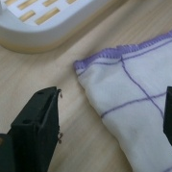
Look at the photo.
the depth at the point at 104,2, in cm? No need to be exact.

17cm

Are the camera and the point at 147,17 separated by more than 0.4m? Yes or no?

no

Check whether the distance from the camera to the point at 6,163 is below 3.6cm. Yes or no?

no

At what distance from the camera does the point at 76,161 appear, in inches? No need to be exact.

5in

